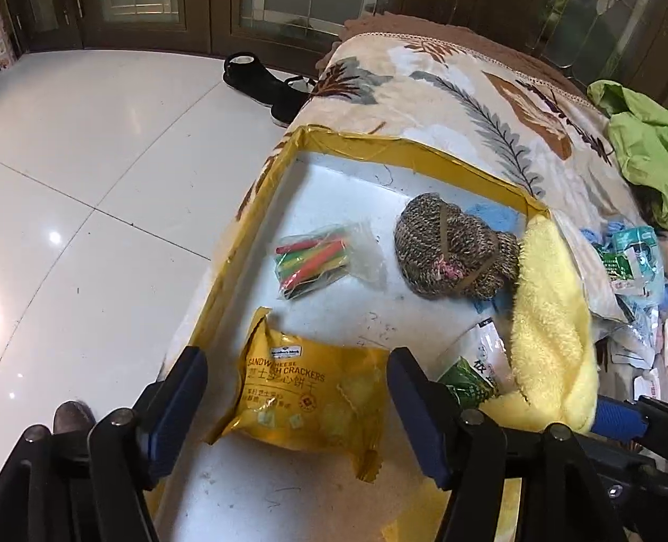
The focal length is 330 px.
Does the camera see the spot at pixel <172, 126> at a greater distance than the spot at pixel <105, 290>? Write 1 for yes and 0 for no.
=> 1
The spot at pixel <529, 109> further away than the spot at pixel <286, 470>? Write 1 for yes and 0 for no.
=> 1
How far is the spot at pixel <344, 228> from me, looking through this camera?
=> 0.196 metres
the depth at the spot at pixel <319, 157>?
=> 0.208 metres
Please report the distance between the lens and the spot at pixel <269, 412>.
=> 0.112 metres
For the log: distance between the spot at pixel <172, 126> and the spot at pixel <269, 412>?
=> 0.935 metres
